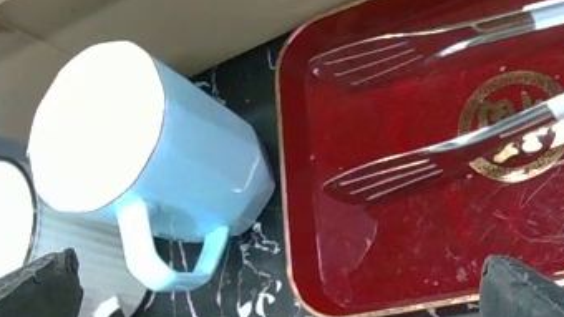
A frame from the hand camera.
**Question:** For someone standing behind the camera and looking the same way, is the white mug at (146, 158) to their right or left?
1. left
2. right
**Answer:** 1

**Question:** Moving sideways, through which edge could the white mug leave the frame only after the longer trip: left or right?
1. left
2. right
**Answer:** 2

